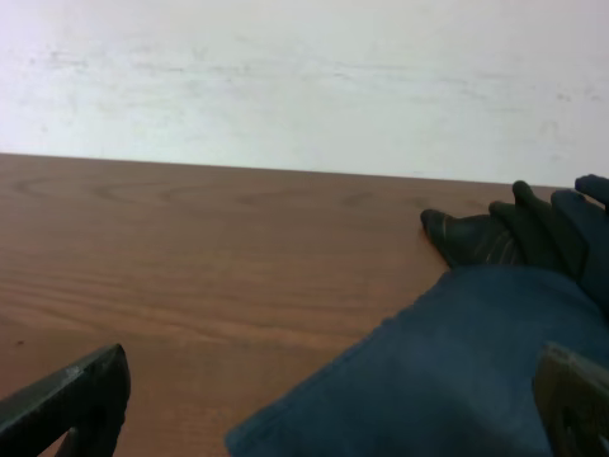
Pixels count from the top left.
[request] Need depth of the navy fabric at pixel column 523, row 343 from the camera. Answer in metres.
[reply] 0.292
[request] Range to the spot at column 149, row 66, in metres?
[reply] 0.562
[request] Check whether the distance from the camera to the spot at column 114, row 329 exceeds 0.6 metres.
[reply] No
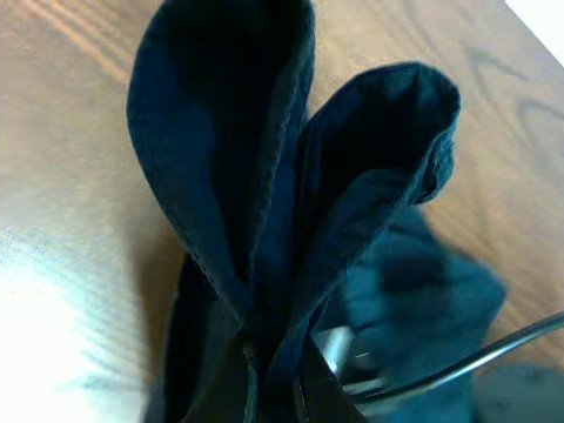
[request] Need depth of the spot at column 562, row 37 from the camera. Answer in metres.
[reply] 0.459
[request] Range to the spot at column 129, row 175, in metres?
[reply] 0.271
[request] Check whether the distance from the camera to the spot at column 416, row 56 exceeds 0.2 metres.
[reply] Yes
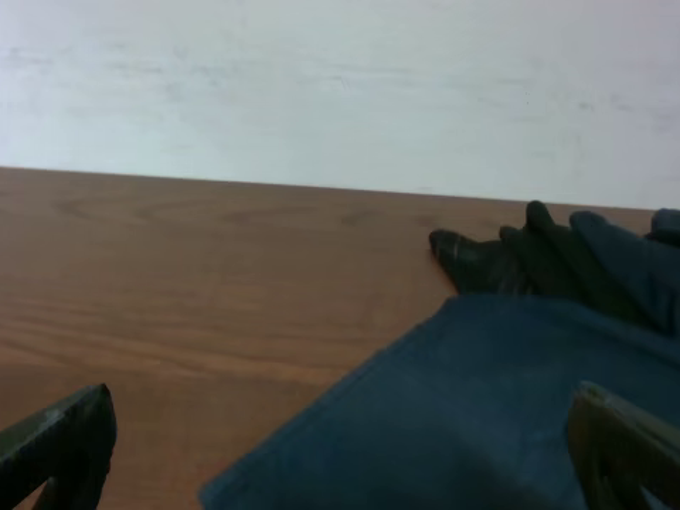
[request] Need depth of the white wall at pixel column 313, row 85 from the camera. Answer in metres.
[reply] 0.539
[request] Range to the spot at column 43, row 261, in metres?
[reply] 0.425
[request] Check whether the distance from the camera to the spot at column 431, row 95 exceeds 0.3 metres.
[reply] Yes
